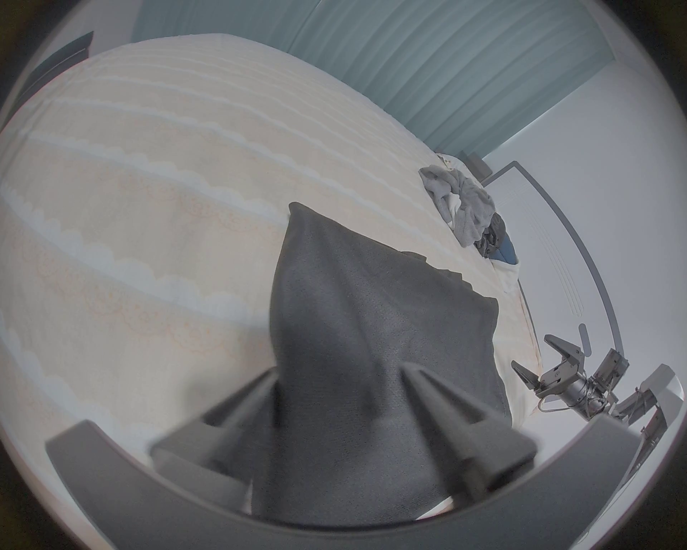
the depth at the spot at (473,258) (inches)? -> approx. 15.9 inches
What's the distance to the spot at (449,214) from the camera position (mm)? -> approx. 374 millimetres
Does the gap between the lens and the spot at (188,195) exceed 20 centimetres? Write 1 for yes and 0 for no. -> 0
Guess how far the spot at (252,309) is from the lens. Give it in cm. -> approx. 9.7 centimetres
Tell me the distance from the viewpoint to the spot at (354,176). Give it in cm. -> approx. 22.1 centimetres
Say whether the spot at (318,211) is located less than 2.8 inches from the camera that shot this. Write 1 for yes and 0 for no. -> 0
